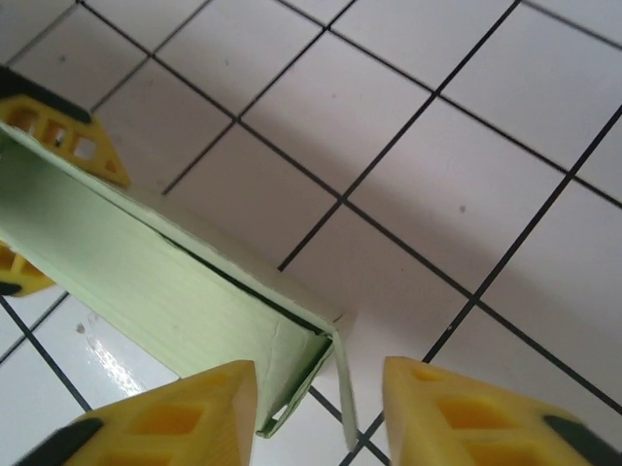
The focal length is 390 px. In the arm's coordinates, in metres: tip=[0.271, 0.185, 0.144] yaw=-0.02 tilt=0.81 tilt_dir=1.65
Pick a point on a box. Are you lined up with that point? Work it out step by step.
Box: at (175, 282)
Where the gripper would land if lowered vertically: (341, 376)
Gap right in the picture ~ -0.054 m
Gap up in the picture ~ 0.033 m
Picture right, in the arm's axes = (cos(yaw), sin(yaw)) = (cos(-0.02), sin(-0.02)) = (1.000, -0.020)
Picture up, in the arm's axes = (-sin(yaw), cos(yaw)) = (0.020, 1.000)
Move = gap right * picture right + gap up * picture up = -0.054 * (1.000, -0.020) + 0.033 * (0.020, 1.000) = (-0.053, 0.034) m
Target = tip + move = (0.271, 0.185) + (-0.053, 0.034) = (0.218, 0.219) m
Distance to move = sqrt((-0.053)**2 + 0.034**2) = 0.063 m
Lined up (within 0.02 m)? 0.063 >= 0.02, so no
